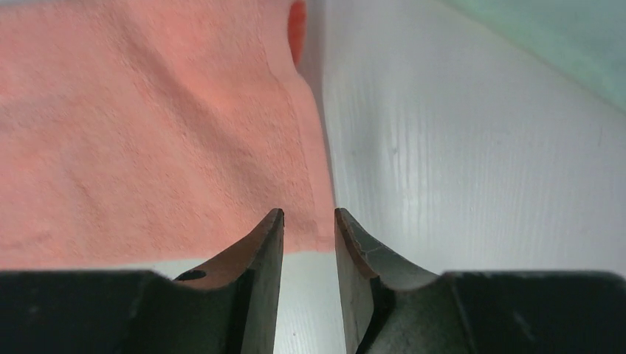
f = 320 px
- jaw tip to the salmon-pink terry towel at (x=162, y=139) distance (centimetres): 13.8
